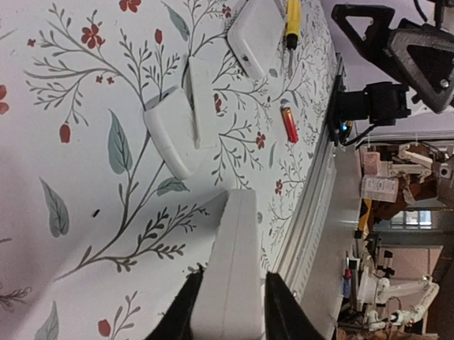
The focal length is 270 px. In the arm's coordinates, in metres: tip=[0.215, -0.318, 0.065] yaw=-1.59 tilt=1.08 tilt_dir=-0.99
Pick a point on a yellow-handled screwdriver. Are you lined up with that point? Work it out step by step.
Yellow-handled screwdriver: pixel (293, 30)
Going straight down, the gripper lands at: (131, 250)
Gap right in the picture ~ 0.218 m
Gap up in the picture ~ 0.218 m
Picture right, in the arm's axes = (cos(yaw), sin(yaw)) = (cos(-1.59), sin(-1.59)) = (-0.019, -1.000)
Picture up, in the arm's axes = (-sin(yaw), cos(yaw)) = (1.000, -0.019)
Move = gap right * picture right + gap up * picture up = 0.218 * (-0.019, -1.000) + 0.218 * (1.000, -0.019) = (0.214, -0.222) m
New position = tip + move = (0.215, -0.318) + (0.214, -0.222) = (0.429, -0.540) m
Distance to move = sqrt(0.214**2 + (-0.222)**2) = 0.308 m
Lined up (within 0.02 m)? 0.308 >= 0.02, so no
